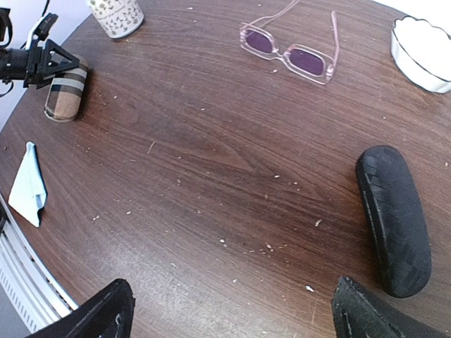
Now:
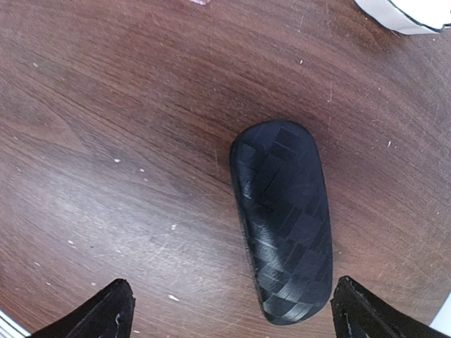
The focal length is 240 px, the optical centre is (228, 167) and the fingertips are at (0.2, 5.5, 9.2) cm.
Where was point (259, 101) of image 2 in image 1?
[365, 141]
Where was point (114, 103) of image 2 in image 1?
[274, 139]
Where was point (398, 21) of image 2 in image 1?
[435, 84]
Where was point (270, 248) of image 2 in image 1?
[389, 218]
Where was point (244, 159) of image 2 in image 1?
[367, 163]
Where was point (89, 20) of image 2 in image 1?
[247, 87]
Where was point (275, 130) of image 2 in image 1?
[382, 149]
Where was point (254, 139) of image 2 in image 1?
[371, 153]
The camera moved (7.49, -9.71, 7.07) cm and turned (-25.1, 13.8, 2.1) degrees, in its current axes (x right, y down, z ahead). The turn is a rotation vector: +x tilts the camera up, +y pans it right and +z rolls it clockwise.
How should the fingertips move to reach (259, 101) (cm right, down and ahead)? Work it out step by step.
In image 1: (365, 141)
Lens distortion: noticeable, but triangulation still works here
Corrected for the turn = (365, 141) rotated by (25.1, -13.8, -2.1) degrees = (307, 26)
Parallax in y = 26 - 101 = -75 px
Pixels from centre = 26 - 167 = -141 px
Depth = (focal length * move down - pixels from centre * move ahead) / parallax = (240 * (-9.71) - (-141) * 7.07) / (-75) = (-2330.4 - (-996.87)) / (-75) = -1333.53 / (-75) = 17.8 cm
Right of the camera = (x - centre x) * depth / focal length = (259 - 228) * 17.8 / 240 = 2.3 cm
Down from the camera = (y - centre y) * depth / focal length = (101 - 167) * 17.8 / 240 = -4.9 cm
From the fingertips = (right, down, depth) - fingertips = (2.3, -4.9, 17.8) - (0.2, 5.5, 9.2) = (2.1, -10.4, 8.6) cm
Is that point where the fingertips would close? no
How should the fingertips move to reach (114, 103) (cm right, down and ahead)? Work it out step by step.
In image 1: (274, 139)
Lens distortion: too large to triangulate
Estimated depth ~ 16.6 cm
Right of the camera ~ -8.8 cm
Down from the camera ~ -4.9 cm
From the fingertips = (right, down, depth) - fingertips = (-8.8, -4.9, 16.6) - (0.2, 5.5, 9.2) = (-9.0, -10.4, 7.4) cm
Is that point where the fingertips would close? no
